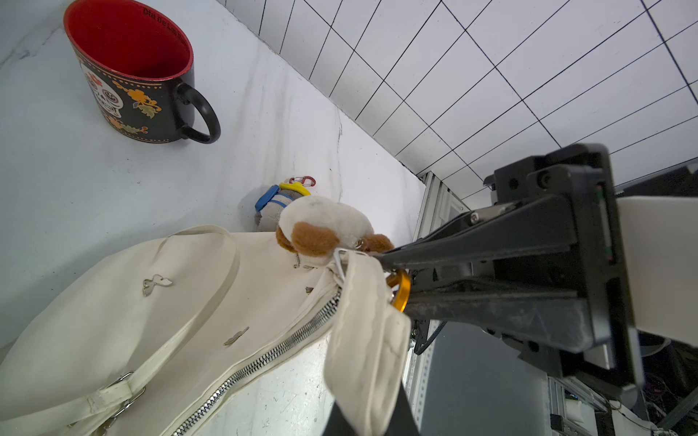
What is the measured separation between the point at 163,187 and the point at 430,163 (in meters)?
0.55

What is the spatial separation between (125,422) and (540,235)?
0.32m

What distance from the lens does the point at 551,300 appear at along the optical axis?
9.2 cm

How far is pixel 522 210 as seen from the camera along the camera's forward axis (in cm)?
9.8

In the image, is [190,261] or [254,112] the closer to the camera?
[190,261]

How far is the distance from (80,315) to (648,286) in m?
0.40

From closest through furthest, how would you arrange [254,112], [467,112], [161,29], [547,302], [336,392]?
[336,392] < [547,302] < [161,29] < [254,112] < [467,112]

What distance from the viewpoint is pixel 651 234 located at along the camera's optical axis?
0.09m

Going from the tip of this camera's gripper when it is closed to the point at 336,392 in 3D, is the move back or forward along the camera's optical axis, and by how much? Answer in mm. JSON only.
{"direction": "back", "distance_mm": 23}

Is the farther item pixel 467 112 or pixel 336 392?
pixel 467 112

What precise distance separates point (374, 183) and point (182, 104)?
13.76 inches

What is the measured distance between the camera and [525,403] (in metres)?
0.57

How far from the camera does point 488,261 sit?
0.422ft

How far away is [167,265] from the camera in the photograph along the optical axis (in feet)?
0.90

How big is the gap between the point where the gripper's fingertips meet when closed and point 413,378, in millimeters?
404

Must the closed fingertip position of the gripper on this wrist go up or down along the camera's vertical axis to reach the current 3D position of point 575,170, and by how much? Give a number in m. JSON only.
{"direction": "up", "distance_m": 0.068}

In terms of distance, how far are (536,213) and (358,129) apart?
512 millimetres

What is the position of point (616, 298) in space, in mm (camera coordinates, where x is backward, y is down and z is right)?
(-95, 29, 99)

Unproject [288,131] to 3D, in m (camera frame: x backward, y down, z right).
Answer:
(-0.457, -0.154, -0.137)

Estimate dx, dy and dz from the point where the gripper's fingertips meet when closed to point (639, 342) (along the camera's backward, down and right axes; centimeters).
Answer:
(-0.3, -0.4, 11.2)

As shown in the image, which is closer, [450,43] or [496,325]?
[496,325]

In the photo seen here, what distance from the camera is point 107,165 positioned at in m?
0.30

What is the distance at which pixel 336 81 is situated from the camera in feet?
1.81

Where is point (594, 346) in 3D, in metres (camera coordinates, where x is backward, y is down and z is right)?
(-0.089, 0.044, 0.085)

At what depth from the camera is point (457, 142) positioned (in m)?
0.57

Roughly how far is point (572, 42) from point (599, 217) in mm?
459

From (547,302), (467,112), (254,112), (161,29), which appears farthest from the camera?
(467,112)
